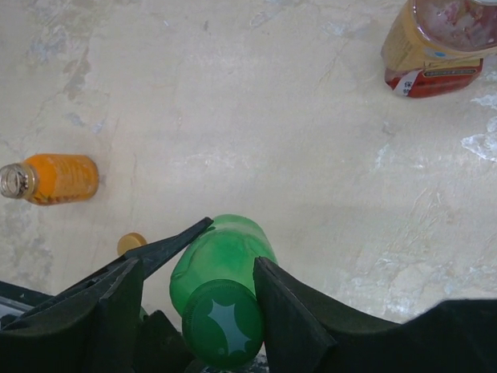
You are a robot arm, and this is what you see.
Q1. If the camera turned toward the orange bottle at pixel 51,180 and badly overshot, from which edge of the view would the orange bottle at pixel 51,180 leave, right or left?
A1. right

Q2. One person says the orange bottle at pixel 51,180 is left of the cap at pixel 221,313 in the camera view; another says right. Which word did the mistaken person use: left or right?
A2. right

Q3. Moving your eyes upward from the bottom of the picture, which do you hit first: the cap at pixel 221,313 or the orange bottle at pixel 51,180?
A3. the cap

Q4. Making a collage where they overlap and the real depth order is kept, which of the orange bottle at pixel 51,180 or the cap at pixel 221,313 goes in front?
A4. the cap

